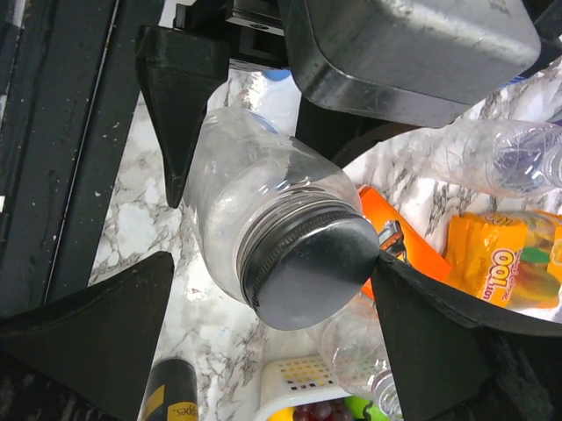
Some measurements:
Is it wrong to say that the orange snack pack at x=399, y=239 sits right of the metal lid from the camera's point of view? no
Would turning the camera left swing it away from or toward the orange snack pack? away from
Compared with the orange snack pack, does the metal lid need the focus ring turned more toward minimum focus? yes
